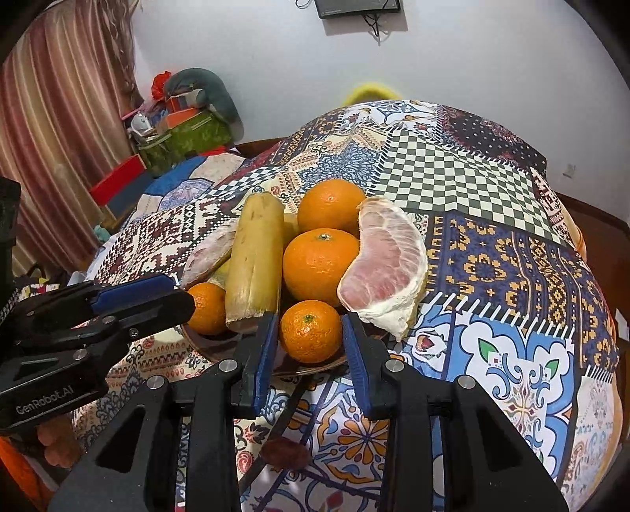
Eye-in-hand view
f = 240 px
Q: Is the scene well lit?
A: Yes, the scene is bright enough to see clearly.
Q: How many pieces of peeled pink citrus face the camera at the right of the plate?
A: There is one peeled pink citrus piece there.
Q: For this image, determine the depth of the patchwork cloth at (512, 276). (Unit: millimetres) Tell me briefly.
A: The estimated depth of the patchwork cloth at (512, 276) from the camera is 153 mm.
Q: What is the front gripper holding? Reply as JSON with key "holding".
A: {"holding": null}
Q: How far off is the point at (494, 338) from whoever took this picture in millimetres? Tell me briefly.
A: The point at (494, 338) has a depth from the camera of 124 mm.
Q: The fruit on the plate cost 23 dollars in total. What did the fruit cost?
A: 23 dollars
